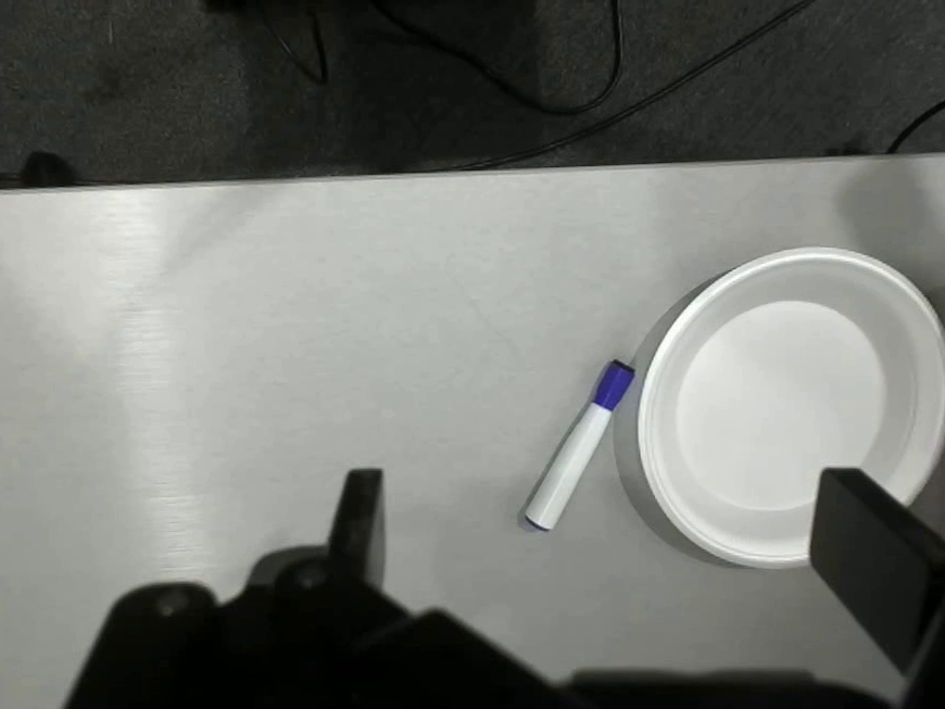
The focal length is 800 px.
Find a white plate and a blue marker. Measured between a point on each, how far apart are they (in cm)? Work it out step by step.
White plate: at (780, 406), depth: about 57.0 cm
Blue marker: at (574, 461), depth: about 55.8 cm
Offset across the image: about 15.4 cm
Depth offset = 57.0 - 55.8 = 1.2 cm
Distance = sqrt(offset across the image^2 + depth offset^2) = sqrt(15.4^2 + 1.2^2) = 15.4 cm
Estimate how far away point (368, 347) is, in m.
0.53
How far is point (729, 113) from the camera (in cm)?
124.1
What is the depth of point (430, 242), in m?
0.52
